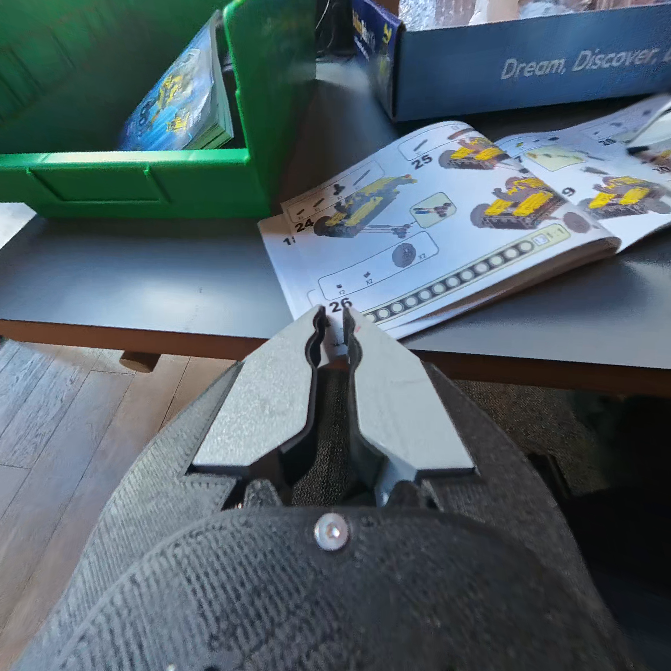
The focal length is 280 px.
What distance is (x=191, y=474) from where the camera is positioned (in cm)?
6.3

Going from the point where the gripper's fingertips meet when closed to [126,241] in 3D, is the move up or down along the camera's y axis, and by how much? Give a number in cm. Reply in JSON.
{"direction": "up", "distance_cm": 5.3}

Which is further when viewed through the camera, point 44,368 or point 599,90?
point 44,368

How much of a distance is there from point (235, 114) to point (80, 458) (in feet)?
3.235

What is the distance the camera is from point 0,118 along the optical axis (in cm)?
19.7

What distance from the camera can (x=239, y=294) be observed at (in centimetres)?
17.1

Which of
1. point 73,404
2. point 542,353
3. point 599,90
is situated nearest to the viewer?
point 542,353

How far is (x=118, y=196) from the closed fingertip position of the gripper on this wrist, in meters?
0.160

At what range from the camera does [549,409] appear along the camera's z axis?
774mm

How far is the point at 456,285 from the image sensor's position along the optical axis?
149 mm

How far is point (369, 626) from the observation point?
0.040 metres

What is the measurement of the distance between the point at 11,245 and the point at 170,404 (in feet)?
2.438

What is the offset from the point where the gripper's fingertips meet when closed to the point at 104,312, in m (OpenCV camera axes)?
(-0.139, 0.001, 0.017)

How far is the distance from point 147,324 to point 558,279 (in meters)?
0.237

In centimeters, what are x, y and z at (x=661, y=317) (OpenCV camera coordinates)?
(16.6, -0.9, 14.3)

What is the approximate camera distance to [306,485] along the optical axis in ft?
2.365

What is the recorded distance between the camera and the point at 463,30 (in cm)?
19.7

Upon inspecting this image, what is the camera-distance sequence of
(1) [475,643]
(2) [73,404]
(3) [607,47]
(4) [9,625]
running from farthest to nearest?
(2) [73,404] → (4) [9,625] → (3) [607,47] → (1) [475,643]

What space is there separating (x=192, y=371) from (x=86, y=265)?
781 millimetres

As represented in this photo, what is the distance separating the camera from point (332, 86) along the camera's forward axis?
32.0 cm

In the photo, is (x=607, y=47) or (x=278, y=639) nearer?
(x=278, y=639)

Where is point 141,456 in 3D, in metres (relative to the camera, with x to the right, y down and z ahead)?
(-0.046, 0.028, 0.066)

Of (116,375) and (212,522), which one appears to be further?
(116,375)

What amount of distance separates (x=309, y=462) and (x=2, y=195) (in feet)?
0.894

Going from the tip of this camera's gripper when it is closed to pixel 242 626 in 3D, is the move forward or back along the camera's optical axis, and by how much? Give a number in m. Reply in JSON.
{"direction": "back", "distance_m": 0.112}

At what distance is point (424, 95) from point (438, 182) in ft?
0.352

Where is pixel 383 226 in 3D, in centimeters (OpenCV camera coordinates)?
(3.1, -7.0, 18.0)
